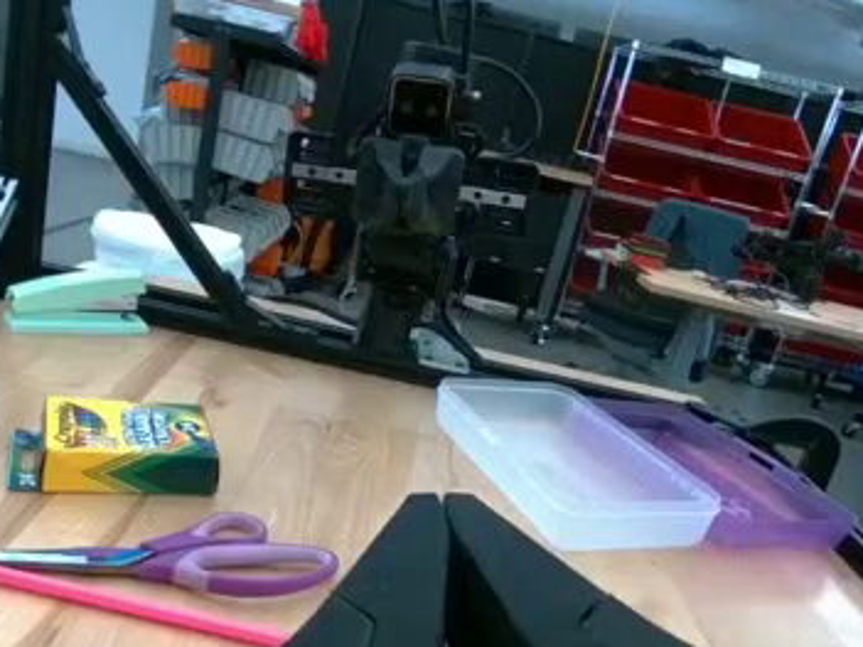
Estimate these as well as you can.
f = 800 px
claw alignment to the pink pencil at pixel (200, 621) (centimeters; count right and up as positive) = (-8, -17)
offset from gripper axis to the purple-handled scissors at pixel (185, 557) (centimeters; positive means right and up) = (-10, -16)
